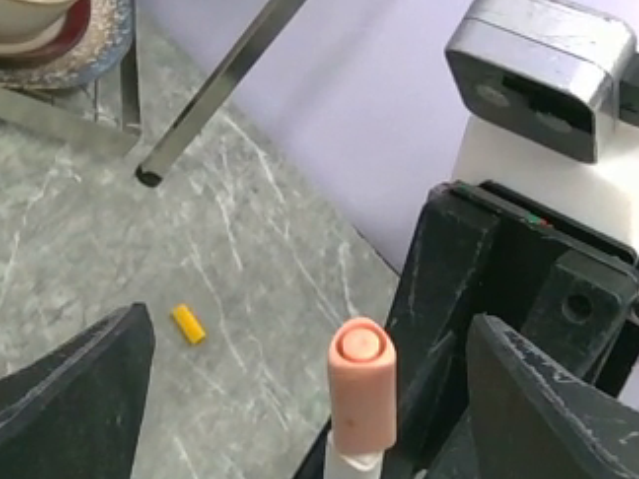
Question: To make the red-orange pen cap @ (361,387) as far from the camera as the yellow-orange cap @ (188,326), which way would the red-orange pen cap @ (361,387) need to move, away from the camera or toward the camera?
Answer: Away from the camera

Question: From the middle of the image, which direction, right or left, should a sideways sweep go so that it meets the yellow-orange cap @ (188,326) on its way to the border?
Answer: Left

Question: Rotating the image by a half turn, which half holds the yellow-orange cap @ (188,326), right or left?
Answer: Right

Question: Under the convention that brightness falls off with distance from the lens in a depth image, which object shows up more dimly, the yellow-orange cap @ (188,326) or the red-orange pen cap @ (361,387)?
Answer: The yellow-orange cap

